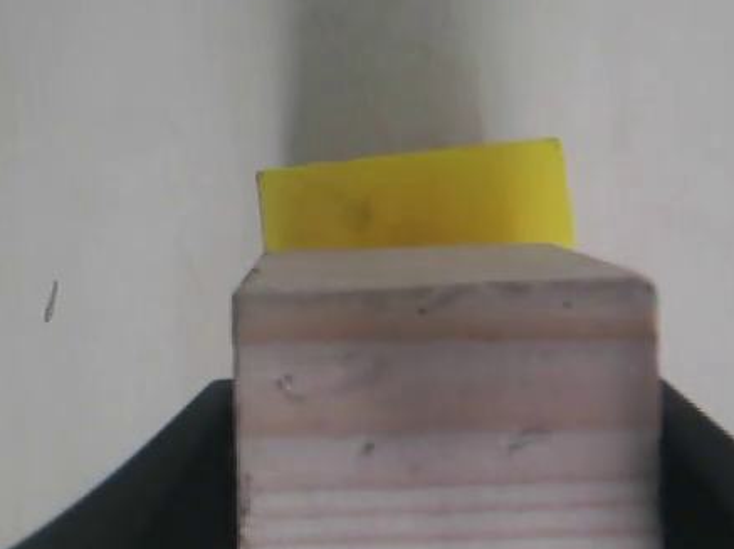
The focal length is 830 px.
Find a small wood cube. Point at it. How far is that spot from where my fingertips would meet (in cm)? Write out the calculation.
Where the fingertips would meet: at (436, 442), depth ≈ 12.0 cm
Small wood cube: at (449, 405), depth ≈ 10.4 cm
Ahead = object depth - fingertip depth = 10.4 - 12.0 = -1.6 cm
Right of the fingertips ≈ 0.1 cm
Down from the fingertips ≈ -0.9 cm
Total distance = sqrt(ahead^2 + right^2 + down^2) = sqrt((-1.6)^2 + 0.1^2 + (-0.9)^2) = 1.8 cm
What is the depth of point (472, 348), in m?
0.103
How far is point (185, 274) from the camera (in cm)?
29.3
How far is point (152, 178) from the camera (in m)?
0.294
